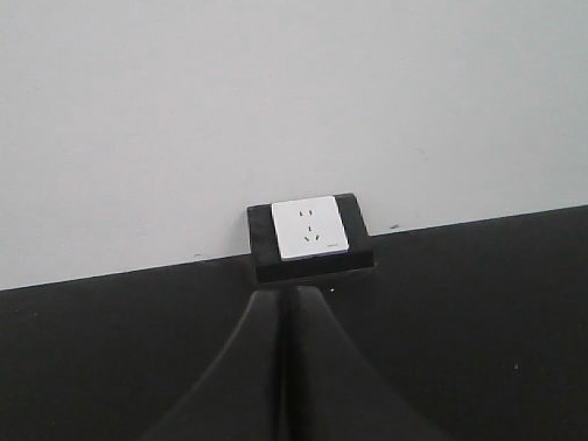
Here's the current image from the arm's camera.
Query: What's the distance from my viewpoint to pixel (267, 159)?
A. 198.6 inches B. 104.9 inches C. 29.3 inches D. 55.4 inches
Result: C
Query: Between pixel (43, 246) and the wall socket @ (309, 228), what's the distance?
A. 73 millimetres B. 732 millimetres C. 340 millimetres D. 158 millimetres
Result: C
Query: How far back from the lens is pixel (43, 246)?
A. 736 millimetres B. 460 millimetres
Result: A
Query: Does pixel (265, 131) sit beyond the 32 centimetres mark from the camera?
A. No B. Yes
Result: B
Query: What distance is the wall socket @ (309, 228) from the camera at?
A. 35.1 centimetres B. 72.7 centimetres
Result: B
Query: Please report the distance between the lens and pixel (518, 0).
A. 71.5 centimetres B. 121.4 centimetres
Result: A
